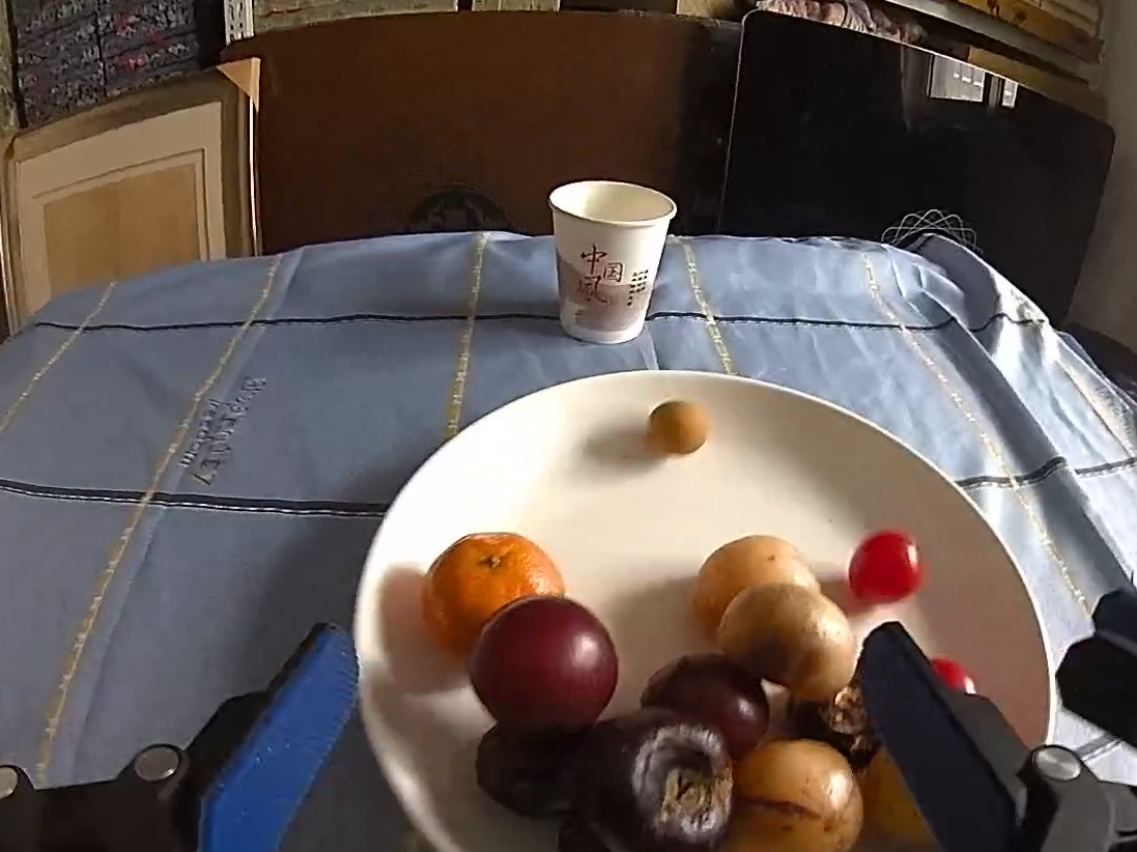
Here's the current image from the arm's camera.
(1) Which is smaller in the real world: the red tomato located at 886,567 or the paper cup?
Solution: red tomato
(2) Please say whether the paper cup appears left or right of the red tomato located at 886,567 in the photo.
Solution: left
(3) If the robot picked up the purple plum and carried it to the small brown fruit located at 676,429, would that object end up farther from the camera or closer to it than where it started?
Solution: farther
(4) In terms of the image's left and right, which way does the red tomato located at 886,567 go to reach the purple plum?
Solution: left
